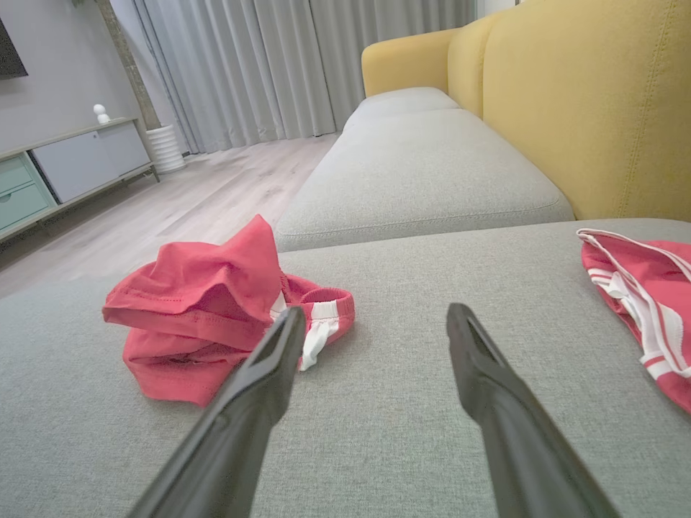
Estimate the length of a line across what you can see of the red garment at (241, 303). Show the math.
Physical size ~ 14.8 cm
Edges: (125, 346), (307, 280)
Size in the image = sqrt((307 - 125)**2 + (346 - 280)**2) = 194 px
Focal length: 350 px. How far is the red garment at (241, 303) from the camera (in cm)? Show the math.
Distance = focal length * physical size / size in the image = 350 * 14.8 / 194 = 26.7 cm
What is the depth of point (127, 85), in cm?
292.6
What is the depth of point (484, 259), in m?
0.380
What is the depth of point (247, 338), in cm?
27.0
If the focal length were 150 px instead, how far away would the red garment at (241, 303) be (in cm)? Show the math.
Distance = focal length * physical size / size in the image = 150 * 14.8 / 194 = 11.4 cm
